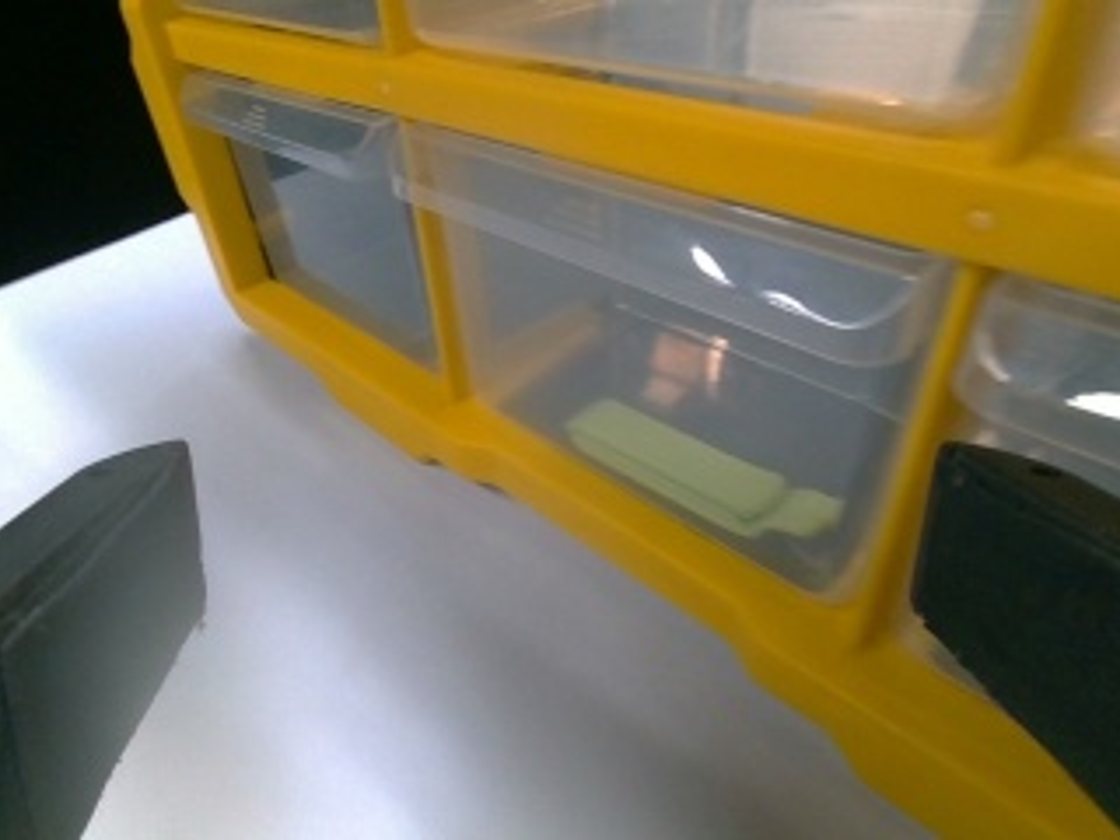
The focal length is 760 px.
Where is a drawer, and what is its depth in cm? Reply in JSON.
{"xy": [313, 145], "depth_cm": 18.9}
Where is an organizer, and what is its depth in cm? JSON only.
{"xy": [719, 204], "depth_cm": 11.9}
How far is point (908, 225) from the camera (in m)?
0.098
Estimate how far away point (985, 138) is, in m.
0.090
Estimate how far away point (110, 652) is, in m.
0.073
